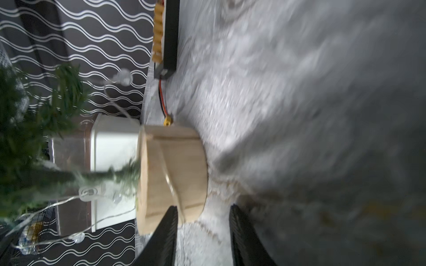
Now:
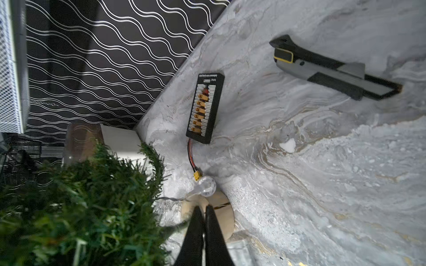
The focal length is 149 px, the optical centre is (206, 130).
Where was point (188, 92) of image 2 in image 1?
hidden
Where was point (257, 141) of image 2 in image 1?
out of view
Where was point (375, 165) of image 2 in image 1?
out of view
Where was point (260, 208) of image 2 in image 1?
[235, 110]
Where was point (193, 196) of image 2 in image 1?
[139, 135]
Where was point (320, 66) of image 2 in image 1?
out of view
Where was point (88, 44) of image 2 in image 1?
[58, 17]
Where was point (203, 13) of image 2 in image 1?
out of view
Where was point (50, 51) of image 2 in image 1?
[29, 35]
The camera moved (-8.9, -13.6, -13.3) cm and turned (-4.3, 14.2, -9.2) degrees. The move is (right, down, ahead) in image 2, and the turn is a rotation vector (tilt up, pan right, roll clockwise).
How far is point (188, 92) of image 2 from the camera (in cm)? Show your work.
In image 1: hidden, so can't triangulate
Estimated depth ≈ 41.1 cm
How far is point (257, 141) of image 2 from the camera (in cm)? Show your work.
In image 1: out of view, so can't triangulate
Estimated depth ≈ 25.3 cm
